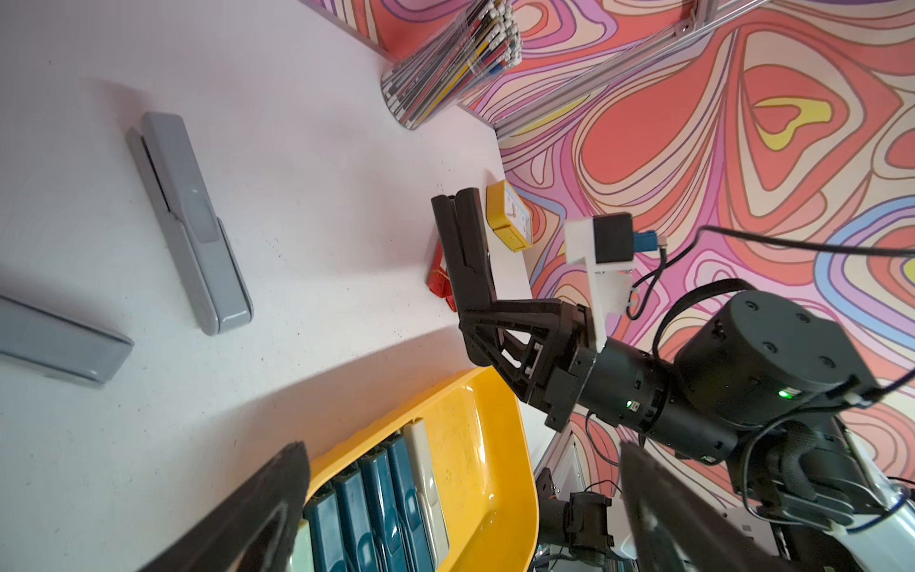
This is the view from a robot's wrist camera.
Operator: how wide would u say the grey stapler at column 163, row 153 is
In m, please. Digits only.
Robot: 0.035
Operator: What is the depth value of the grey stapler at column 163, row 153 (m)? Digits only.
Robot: 0.209
